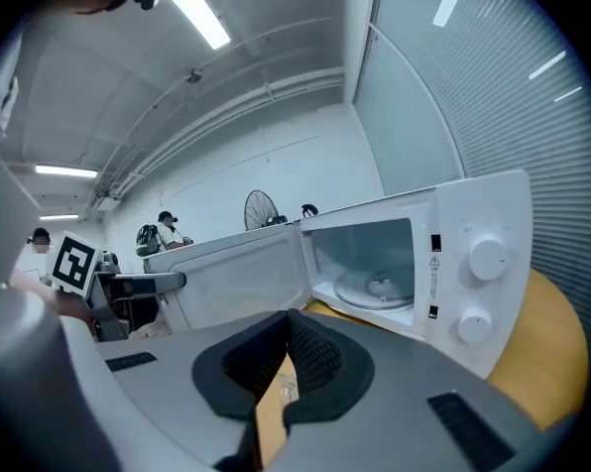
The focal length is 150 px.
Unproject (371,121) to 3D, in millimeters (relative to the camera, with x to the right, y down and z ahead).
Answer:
(847, -1253, 1322)

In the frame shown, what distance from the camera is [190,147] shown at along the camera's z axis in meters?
2.248

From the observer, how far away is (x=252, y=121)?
2038 millimetres

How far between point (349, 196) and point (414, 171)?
931mm

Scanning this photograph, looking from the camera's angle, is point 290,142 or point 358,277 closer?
point 358,277

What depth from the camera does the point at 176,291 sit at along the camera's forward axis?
0.593 ft

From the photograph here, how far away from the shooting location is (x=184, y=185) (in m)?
2.337

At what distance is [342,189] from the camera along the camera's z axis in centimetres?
187.8

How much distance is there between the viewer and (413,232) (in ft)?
0.572

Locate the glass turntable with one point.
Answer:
[376,288]

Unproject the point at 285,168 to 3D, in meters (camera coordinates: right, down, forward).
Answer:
(-0.143, -0.967, 2.018)

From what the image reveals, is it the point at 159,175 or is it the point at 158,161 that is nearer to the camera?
the point at 158,161

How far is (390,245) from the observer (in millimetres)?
485

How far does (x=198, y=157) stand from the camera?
7.352 ft

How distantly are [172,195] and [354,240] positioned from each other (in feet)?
10.989

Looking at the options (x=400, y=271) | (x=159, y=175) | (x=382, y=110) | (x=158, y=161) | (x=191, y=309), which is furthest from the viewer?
(x=159, y=175)

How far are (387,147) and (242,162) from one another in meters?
1.973

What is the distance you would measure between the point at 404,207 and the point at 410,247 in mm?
341
